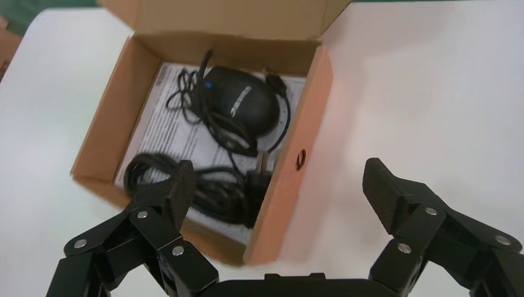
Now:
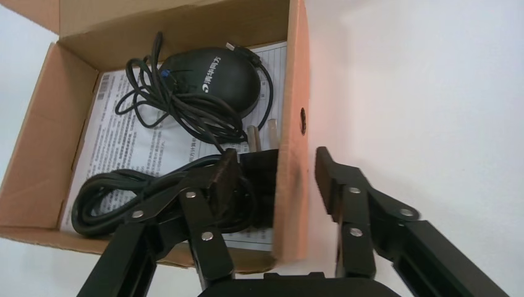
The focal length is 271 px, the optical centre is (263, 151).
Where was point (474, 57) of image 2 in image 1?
[496, 96]
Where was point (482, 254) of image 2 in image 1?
hidden
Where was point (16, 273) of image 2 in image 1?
hidden
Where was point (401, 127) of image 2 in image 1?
[428, 151]
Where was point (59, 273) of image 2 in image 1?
hidden
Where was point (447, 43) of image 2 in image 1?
[473, 82]
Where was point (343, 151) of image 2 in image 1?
hidden
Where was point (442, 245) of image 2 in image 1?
on the gripper
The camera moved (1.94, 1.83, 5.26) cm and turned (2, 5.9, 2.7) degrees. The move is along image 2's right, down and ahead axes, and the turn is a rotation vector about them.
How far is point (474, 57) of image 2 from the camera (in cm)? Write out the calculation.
In image 1: (496, 96)
Lens distortion: small
Corrected for the turn = (496, 96) rotated by (-2, -5.9, -2.7) degrees = (448, 100)
Parallax in y = 100 − 57 = 43 px
Pixels from centre = 100 − 151 = -51 px
Depth = (focal length × move down − pixels from centre × move ahead) ÷ parallax = (271 × 1.83 − (-51) × 5.26) ÷ 43 = (495.93 − (-268.26)) ÷ 43 = 764.19 ÷ 43 = 17.8 cm
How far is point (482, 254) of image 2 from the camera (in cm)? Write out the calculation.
In image 1: hidden, so can't triangulate
Estimated depth ≈ 15.3 cm
